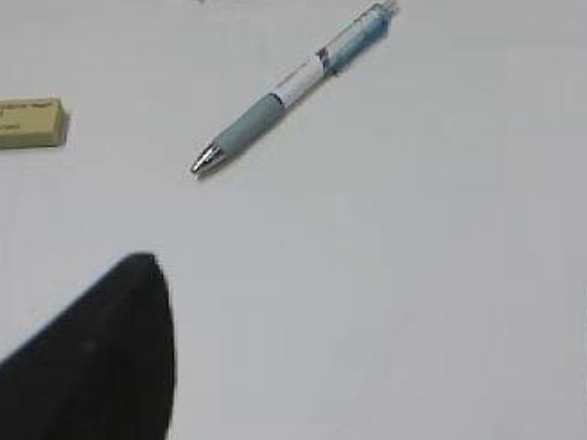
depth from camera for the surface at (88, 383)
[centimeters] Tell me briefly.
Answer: The surface at (88, 383) is at a depth of 9.5 centimeters.
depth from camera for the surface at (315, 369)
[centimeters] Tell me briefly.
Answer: The surface at (315, 369) is at a depth of 35.4 centimeters.
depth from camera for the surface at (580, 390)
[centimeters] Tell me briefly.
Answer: The surface at (580, 390) is at a depth of 33.9 centimeters.
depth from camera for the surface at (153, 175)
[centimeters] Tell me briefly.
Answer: The surface at (153, 175) is at a depth of 40.9 centimeters.
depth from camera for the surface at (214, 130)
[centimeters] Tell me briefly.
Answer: The surface at (214, 130) is at a depth of 42.1 centimeters.
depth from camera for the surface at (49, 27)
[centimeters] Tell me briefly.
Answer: The surface at (49, 27) is at a depth of 46.5 centimeters.
